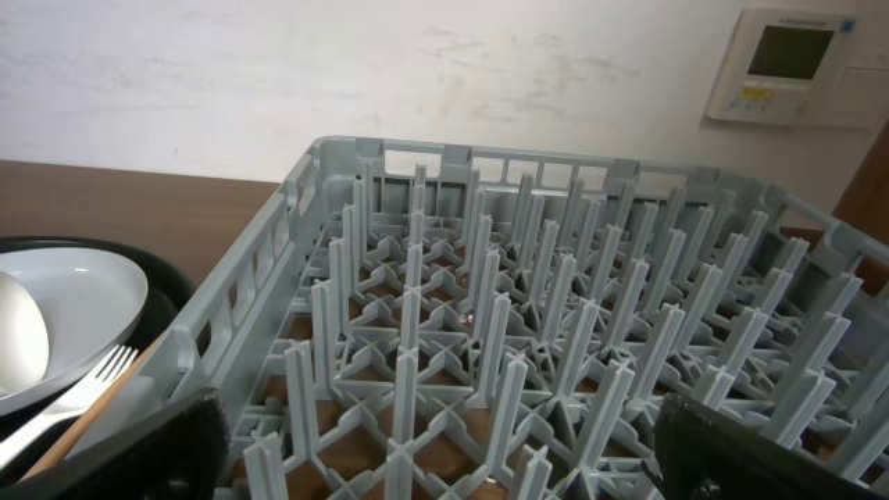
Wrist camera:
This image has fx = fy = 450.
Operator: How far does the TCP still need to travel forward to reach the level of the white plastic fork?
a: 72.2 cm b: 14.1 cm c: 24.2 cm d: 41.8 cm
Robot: b: 14.1 cm
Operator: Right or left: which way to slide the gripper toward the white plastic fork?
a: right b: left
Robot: b: left
